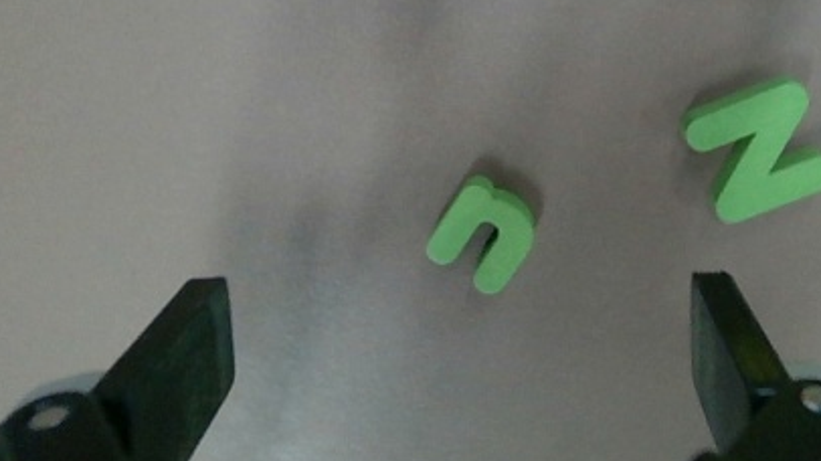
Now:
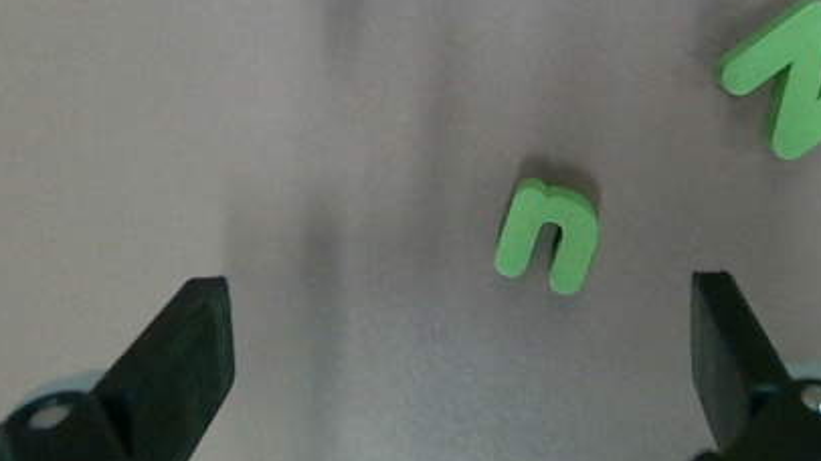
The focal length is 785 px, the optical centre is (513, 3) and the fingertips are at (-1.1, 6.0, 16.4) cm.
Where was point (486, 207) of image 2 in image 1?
[432, 193]
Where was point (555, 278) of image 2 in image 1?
[480, 275]
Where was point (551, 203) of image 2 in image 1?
[494, 204]
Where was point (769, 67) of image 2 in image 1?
[732, 132]
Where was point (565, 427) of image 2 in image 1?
[453, 417]
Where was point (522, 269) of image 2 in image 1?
[451, 260]
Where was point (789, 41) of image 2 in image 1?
[758, 113]
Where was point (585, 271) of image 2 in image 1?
[510, 276]
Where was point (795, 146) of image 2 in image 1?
[737, 211]
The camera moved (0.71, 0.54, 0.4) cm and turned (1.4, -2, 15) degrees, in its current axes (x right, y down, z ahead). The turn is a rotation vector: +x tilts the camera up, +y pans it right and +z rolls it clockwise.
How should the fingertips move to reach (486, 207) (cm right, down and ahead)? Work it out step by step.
Same point in image 1: (432, 193)
Lens distortion: small
Without the rotation = (432, 193) rotated by (-1.4, 2, -15) degrees = (513, 224)
Disparity in x = 513 - 486 = 27 px
Pixels from centre = 513 - 513 = 0 px
Depth = (focal length * move right - pixels from centre * move ahead) / disparity = (785 * 0.71 - 0 * 0.4) / 27 = (557.35 - 0) / 27 = 557.35 / 27 = 20.6 cm
Right of the camera = (x - centre x) * depth / focal length = (486 - 513) * 20.6 / 785 = -0.7 cm
Down from the camera = (y - centre y) * depth / focal length = (207 - 3) * 20.6 / 785 = 5.4 cm
Offset = (right, down, depth) - fingertips = (-0.7, 5.4, 20.6) - (-1.1, 6.0, 16.4) = (0.4, -0.6, 4.2) cm
Would the fingertips close on that exact spot? no
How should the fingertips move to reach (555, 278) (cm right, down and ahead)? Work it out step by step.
Same point in image 1: (480, 275)
Lens distortion: small
Without the rotation = (480, 275) rotated by (-1.4, 2, -15) degrees = (582, 292)
Disparity in x = 582 - 555 = 27 px
Pixels from centre = 582 - 513 = 69 px
Depth = (focal length * move right - pixels from centre * move ahead) / disparity = (785 * 0.71 - 69 * 0.4) / 27 = (557.35 - 27.6) / 27 = 529.75 / 27 = 19.6 cm
Right of the camera = (x - centre x) * depth / focal length = (555 - 513) * 19.6 / 785 = 1.0 cm
Down from the camera = (y - centre y) * depth / focal length = (278 - 3) * 19.6 / 785 = 6.9 cm
Offset = (right, down, depth) - fingertips = (1.0, 6.9, 19.6) - (-1.1, 6.0, 16.4) = (2.1, 0.9, 3.2) cm
Would the fingertips close on that exact spot? no
